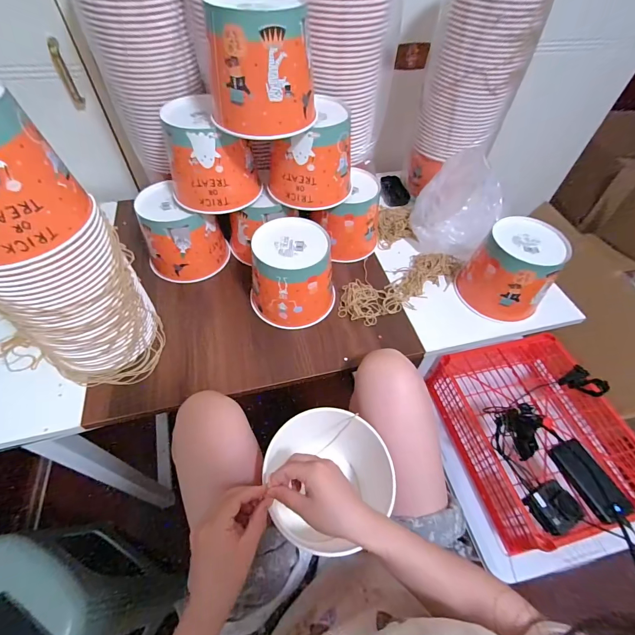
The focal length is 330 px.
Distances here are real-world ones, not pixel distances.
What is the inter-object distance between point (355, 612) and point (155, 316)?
0.525 meters

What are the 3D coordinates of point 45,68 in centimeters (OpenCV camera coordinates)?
(-63.0, -57.6, 77.2)

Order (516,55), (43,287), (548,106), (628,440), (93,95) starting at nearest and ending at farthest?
(43,287) < (516,55) < (93,95) < (628,440) < (548,106)

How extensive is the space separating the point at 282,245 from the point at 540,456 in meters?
0.759

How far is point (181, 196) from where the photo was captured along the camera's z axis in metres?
0.595

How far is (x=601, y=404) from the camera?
0.842m

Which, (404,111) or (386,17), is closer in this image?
(386,17)

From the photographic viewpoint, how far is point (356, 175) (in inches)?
27.56

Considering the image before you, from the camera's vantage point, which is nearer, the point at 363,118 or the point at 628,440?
the point at 363,118

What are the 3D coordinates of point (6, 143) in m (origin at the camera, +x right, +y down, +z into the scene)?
(-0.298, -0.167, 0.320)

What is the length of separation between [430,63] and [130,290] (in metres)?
0.694

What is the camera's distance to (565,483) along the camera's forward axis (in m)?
0.742

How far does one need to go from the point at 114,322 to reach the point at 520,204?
1567 millimetres

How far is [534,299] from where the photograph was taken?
601mm

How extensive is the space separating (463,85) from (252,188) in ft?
1.461

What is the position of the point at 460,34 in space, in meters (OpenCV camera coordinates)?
(0.251, -0.498, 0.587)

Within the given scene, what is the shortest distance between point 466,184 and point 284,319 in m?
0.454

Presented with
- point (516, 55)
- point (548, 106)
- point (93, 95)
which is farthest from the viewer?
point (548, 106)

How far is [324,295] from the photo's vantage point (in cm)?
60.1

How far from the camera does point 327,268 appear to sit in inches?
22.30

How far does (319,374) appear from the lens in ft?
1.867

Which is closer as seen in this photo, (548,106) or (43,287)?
(43,287)

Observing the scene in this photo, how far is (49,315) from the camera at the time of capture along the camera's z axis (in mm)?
429
